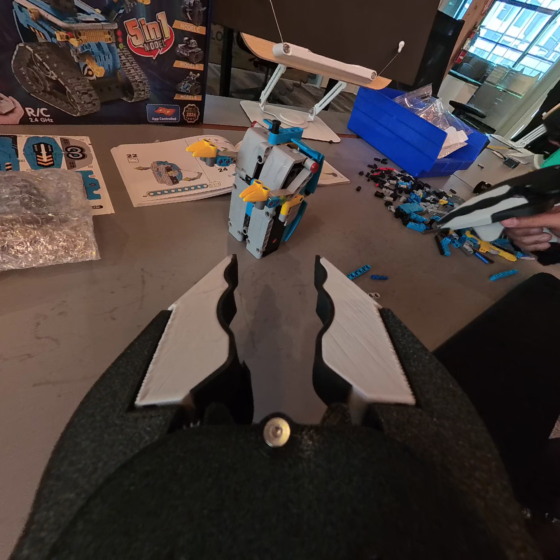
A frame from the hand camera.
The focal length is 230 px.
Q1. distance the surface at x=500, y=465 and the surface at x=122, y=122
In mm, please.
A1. Best guess: 511 millimeters.

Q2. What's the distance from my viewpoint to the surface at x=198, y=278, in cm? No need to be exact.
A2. Depth: 23 centimeters.

